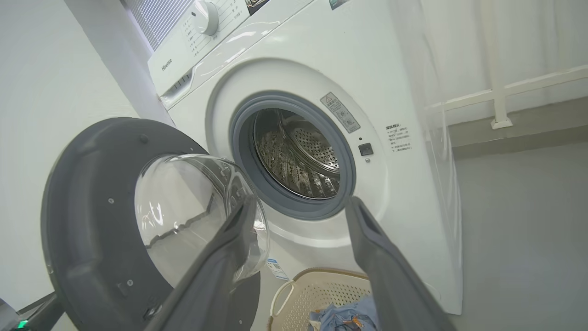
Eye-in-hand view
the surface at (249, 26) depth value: 35.8 cm
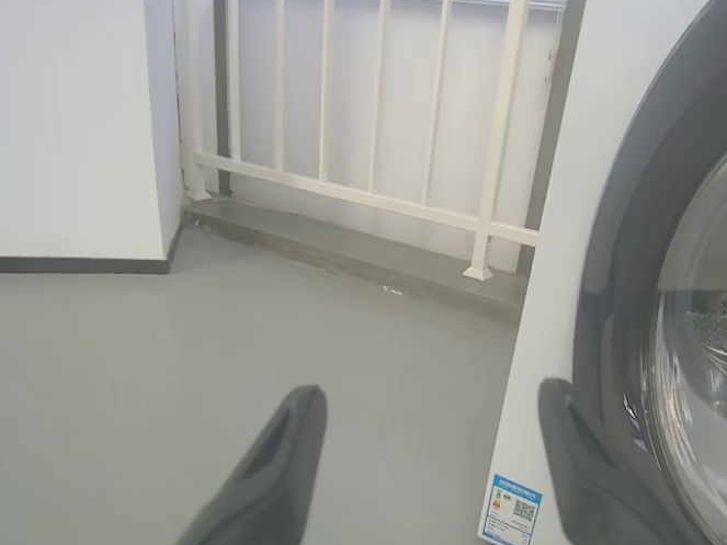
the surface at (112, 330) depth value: 118.9 cm
